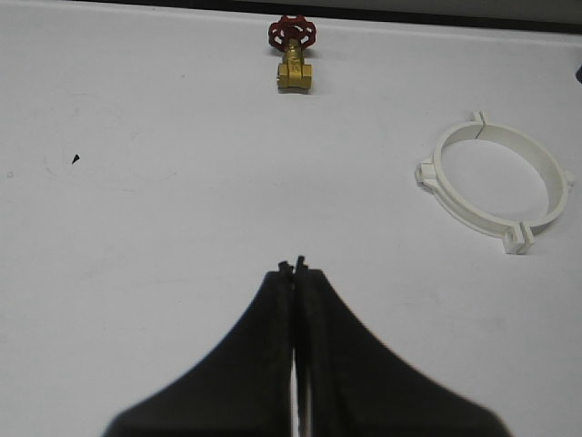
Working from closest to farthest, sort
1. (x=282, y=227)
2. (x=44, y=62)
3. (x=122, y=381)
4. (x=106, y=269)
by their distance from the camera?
(x=122, y=381)
(x=106, y=269)
(x=282, y=227)
(x=44, y=62)

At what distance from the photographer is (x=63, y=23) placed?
0.49 metres

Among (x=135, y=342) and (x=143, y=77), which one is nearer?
(x=135, y=342)

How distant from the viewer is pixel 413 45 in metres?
0.54

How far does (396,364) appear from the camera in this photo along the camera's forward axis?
0.248ft

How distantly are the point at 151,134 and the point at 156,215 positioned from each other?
0.09 m

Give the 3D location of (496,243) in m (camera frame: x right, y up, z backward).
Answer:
(0.179, -0.039, -0.392)

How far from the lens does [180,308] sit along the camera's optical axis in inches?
12.98

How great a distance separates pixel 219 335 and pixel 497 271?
0.767 feet

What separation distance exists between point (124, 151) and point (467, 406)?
15.32 inches

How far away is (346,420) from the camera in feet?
0.20

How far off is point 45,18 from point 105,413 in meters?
0.42

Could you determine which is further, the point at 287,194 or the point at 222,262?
the point at 287,194

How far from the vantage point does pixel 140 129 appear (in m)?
0.42

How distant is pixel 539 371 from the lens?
1.088 feet

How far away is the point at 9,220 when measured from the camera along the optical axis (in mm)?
354

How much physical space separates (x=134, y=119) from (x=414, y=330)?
311 millimetres

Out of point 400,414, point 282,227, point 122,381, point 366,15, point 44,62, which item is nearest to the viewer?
point 400,414

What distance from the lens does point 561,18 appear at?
575mm

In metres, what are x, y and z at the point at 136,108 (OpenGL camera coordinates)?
(-0.150, 0.087, -0.434)

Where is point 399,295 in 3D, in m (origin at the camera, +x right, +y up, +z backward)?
(0.085, -0.077, -0.354)

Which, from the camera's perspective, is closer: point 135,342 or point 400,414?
point 400,414

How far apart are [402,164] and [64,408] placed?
33.4 cm
